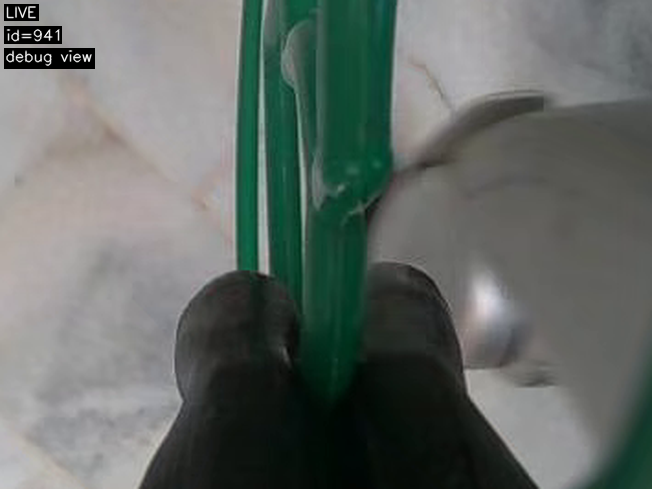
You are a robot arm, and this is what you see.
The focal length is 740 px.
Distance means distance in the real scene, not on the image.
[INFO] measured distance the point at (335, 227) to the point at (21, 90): 55.2 cm
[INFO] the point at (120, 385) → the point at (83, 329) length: 5.5 cm
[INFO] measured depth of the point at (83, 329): 58.6 cm
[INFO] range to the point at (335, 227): 7.1 cm
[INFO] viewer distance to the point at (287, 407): 6.9 cm
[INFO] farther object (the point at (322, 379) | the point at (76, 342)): the point at (76, 342)
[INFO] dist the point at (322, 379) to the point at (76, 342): 55.5 cm
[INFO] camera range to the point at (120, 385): 59.6 cm
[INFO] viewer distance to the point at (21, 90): 55.6 cm
